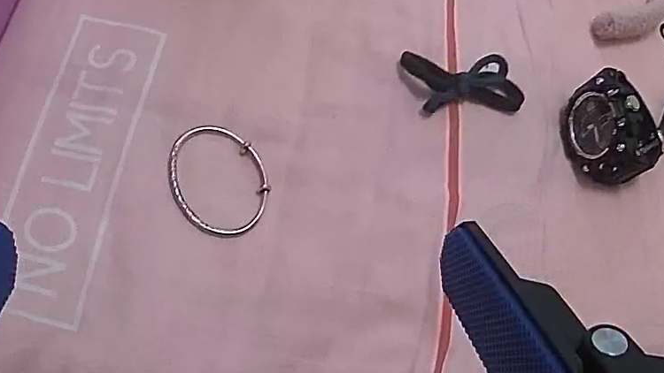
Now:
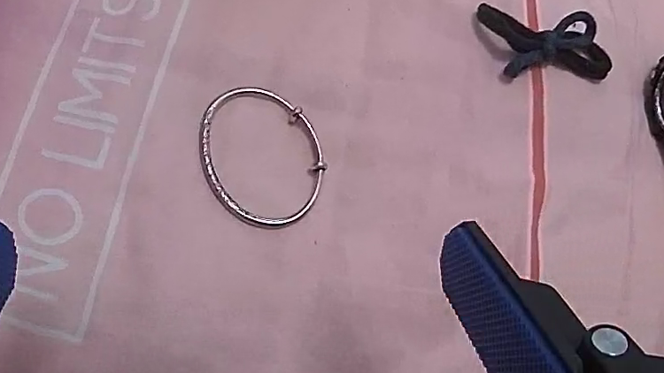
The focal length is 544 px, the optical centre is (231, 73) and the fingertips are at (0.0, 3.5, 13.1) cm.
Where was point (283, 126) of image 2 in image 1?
[235, 157]
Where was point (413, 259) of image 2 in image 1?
[345, 262]
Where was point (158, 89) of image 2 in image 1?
[135, 128]
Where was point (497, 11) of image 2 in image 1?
[418, 58]
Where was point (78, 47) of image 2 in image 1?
[69, 94]
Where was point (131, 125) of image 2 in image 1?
[113, 156]
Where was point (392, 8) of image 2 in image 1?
[328, 58]
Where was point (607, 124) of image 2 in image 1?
[521, 149]
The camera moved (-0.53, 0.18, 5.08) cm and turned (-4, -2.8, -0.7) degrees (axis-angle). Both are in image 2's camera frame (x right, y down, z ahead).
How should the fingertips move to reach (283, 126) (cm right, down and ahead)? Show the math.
Match in image 1: (235, 157)
Lens distortion: small
With the camera's turn undone = (235, 157) rotated by (4, 2.8, 0.7) degrees = (261, 119)
Parallax in x = 261 - 283 = -22 px
Pixels from centre = 261 - 231 = 30 px
Depth = (focal length * move right - pixels from centre * move ahead) / parallax = (544 * (-0.53) - 30 * 5.08) / (-22) = (-288.32 - 152.4) / (-22) = -440.72 / (-22) = 20.0 cm
Right of the camera = (x - centre x) * depth / focal length = (283 - 231) * 20.0 / 544 = 1.9 cm
Down from the camera = (y - centre y) * depth / focal length = (126 - 73) * 20.0 / 544 = 1.9 cm
Offset = (right, down, depth) - fingertips = (1.9, 1.9, 20.0) - (0.0, 3.5, 13.1) = (1.9, -1.6, 6.9) cm
If I closed now, would that point be between the fingertips? no
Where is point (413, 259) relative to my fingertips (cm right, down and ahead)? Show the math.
Match in image 1: (345, 262)
Lens distortion: too large to triangulate
Depth by eye ≈ 18.1 cm
Right of the camera ≈ 6.6 cm
Down from the camera ≈ 6.7 cm
Offset = (right, down, depth) - fingertips = (6.6, 6.7, 18.1) - (0.0, 3.5, 13.1) = (6.6, 3.2, 5.0) cm
If I closed now, would that point be between the fingertips? no
